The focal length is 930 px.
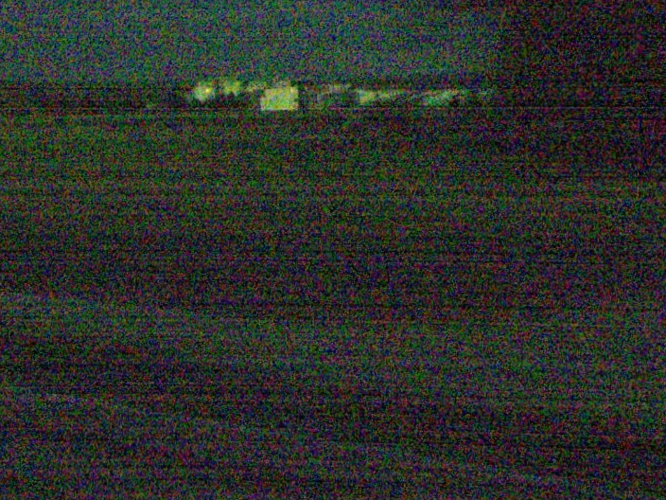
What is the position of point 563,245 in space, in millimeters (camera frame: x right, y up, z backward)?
(3237, 111, -14570)

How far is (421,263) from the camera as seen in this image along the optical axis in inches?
539

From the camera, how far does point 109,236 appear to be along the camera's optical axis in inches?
567

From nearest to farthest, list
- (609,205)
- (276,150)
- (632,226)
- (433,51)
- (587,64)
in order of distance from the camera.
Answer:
(587,64), (433,51), (632,226), (609,205), (276,150)

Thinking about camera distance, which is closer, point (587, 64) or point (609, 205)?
point (587, 64)

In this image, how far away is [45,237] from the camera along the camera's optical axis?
14754 millimetres

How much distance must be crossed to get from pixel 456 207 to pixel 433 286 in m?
3.49

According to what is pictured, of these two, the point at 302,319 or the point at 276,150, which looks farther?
the point at 276,150

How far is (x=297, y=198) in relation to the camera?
60.8 ft

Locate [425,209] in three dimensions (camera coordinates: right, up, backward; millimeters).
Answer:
(1465, 665, -16196)

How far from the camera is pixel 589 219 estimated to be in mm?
17021

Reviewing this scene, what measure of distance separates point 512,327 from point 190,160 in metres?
22.6

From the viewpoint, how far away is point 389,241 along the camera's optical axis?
14.0m

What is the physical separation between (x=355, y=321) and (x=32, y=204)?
8.50 metres

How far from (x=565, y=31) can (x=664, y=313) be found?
28.1 ft

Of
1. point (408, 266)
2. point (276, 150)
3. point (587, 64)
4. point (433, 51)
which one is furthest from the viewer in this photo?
point (276, 150)

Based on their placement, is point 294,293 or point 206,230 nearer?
point 294,293

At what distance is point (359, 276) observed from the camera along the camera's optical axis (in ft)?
44.9

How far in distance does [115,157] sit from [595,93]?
29116mm

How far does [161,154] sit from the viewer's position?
34.4 meters

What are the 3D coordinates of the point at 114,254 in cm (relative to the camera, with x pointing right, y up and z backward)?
(-341, -9, -1433)

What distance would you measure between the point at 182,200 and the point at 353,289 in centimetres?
659

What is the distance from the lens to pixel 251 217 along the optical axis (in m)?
16.5
